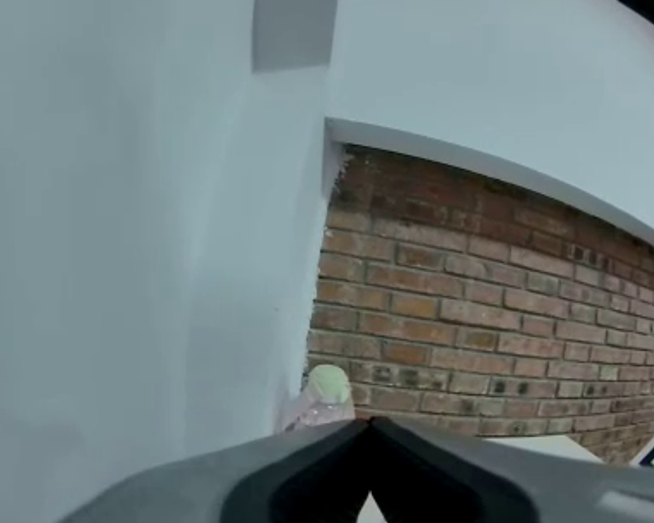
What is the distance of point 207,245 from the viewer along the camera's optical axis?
42.4cm

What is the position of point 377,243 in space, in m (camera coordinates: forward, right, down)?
(0.602, 0.118, -0.044)

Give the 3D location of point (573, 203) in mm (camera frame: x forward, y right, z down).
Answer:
(505, 641, -179)

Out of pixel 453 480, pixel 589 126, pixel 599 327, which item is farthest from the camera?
pixel 599 327

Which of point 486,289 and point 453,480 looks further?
point 486,289

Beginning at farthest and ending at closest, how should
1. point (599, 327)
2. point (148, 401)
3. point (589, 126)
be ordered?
point (599, 327)
point (589, 126)
point (148, 401)

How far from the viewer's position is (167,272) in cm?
36.4

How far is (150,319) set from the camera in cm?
33.6

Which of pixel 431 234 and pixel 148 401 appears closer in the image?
pixel 148 401

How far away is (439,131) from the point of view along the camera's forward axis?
0.462m

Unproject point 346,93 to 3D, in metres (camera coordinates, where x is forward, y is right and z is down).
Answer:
(0.482, 0.030, -0.336)

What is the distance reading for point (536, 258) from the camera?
1.853 ft

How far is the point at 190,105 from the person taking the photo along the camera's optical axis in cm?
34.7

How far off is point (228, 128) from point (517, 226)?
0.701 m

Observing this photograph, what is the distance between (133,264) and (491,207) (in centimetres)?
74.4

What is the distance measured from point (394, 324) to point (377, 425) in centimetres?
51.1

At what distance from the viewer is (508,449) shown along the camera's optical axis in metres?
0.058

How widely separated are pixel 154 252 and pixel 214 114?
0.237 metres

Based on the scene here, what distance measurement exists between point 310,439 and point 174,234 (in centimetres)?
37.6

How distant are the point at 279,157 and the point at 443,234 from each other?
409mm

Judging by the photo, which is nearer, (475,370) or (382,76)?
(382,76)

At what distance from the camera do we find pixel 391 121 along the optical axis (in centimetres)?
47.1

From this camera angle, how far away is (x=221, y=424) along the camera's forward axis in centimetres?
38.9
